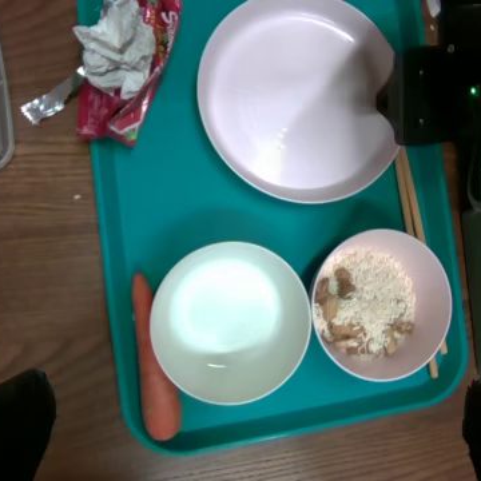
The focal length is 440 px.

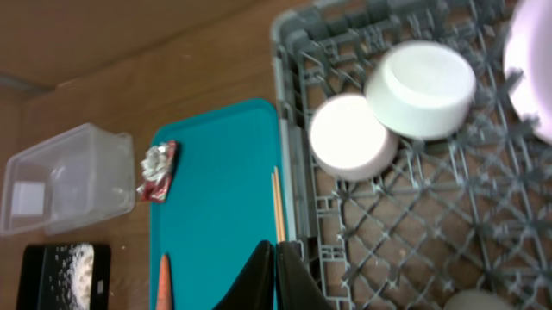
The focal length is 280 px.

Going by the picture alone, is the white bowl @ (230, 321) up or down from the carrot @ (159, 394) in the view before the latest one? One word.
up
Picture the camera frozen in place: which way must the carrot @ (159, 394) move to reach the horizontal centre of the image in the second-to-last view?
right
